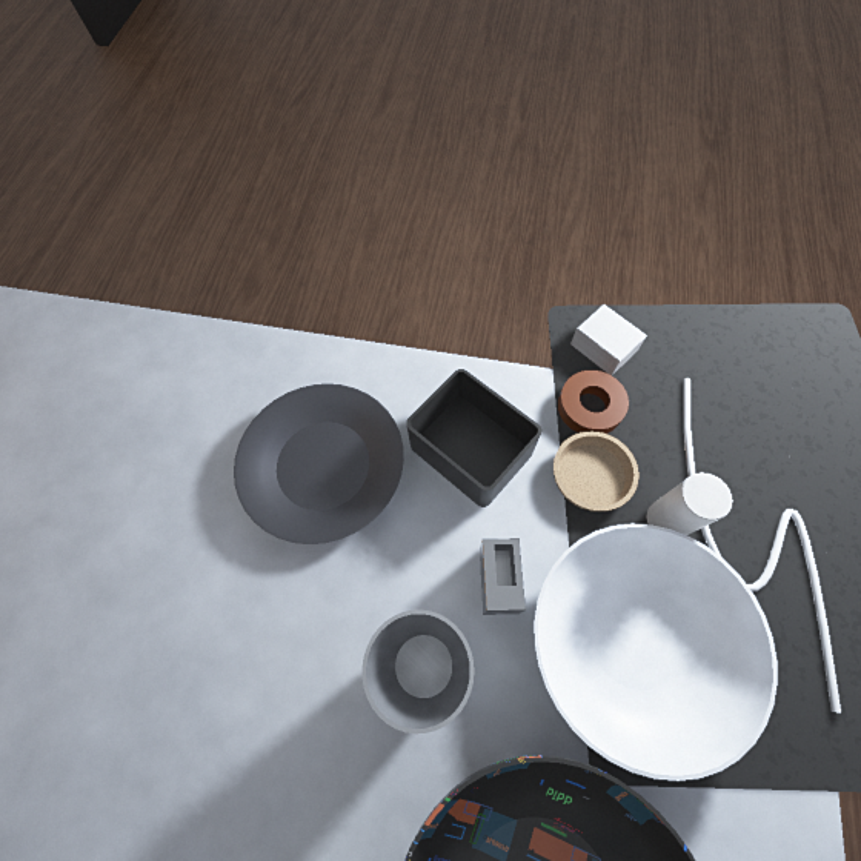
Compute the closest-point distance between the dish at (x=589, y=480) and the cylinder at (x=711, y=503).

2.1 cm

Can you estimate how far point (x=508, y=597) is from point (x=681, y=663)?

16.6 cm

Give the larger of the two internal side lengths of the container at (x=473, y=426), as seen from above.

9.9 cm

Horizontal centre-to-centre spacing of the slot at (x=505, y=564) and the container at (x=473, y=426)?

12.9 cm

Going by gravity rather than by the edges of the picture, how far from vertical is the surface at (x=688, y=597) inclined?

60 deg

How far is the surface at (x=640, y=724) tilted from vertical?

58 deg

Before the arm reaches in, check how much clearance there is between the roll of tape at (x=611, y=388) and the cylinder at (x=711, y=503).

8.3 cm

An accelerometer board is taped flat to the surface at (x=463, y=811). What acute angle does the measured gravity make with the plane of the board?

47 deg

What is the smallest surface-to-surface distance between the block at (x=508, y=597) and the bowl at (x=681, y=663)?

0.8 cm

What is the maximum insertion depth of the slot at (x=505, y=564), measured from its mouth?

2.8 cm

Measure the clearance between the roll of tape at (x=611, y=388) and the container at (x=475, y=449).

4.7 cm

